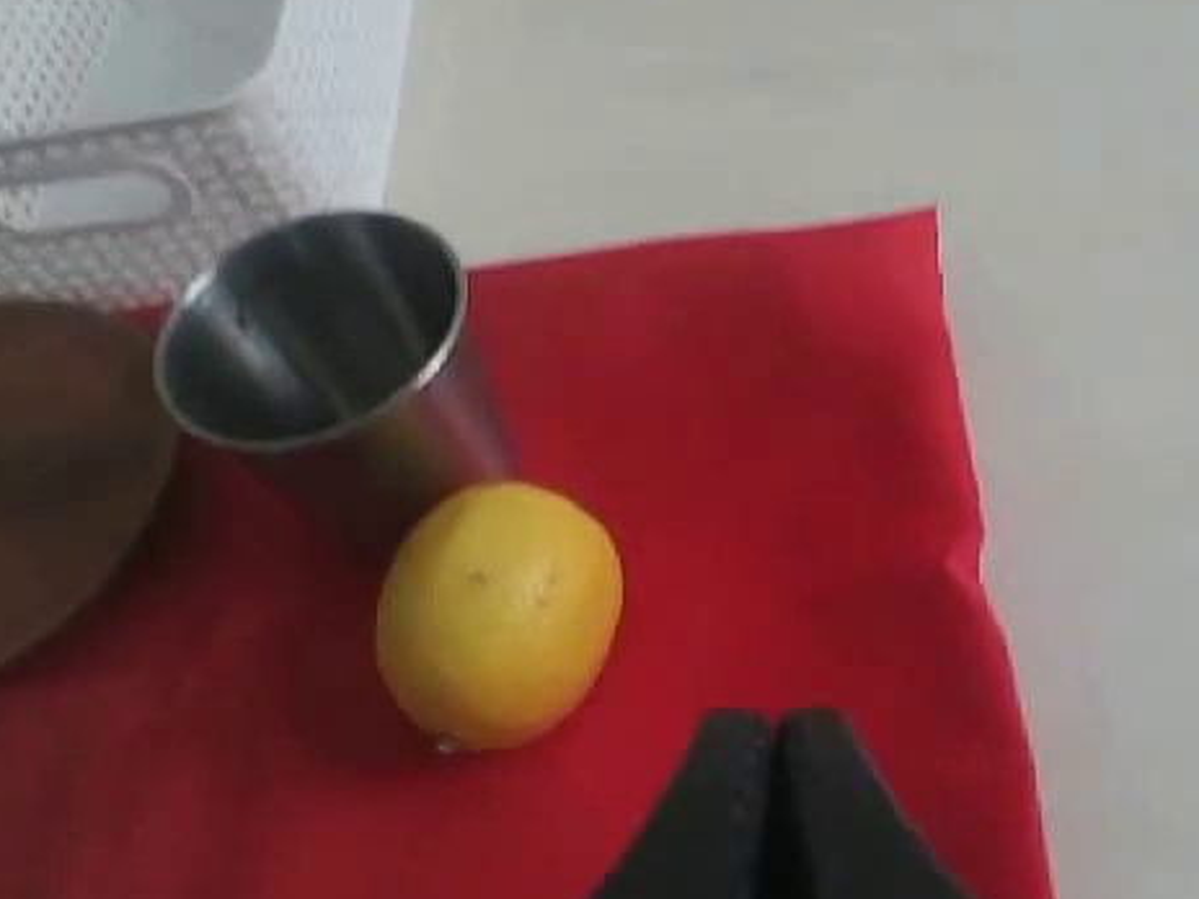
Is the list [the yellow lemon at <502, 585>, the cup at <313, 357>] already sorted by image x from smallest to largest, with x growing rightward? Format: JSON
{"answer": "no"}

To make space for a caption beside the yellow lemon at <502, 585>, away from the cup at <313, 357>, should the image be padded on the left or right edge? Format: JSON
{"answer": "right"}

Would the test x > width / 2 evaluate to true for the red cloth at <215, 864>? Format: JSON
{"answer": "no"}

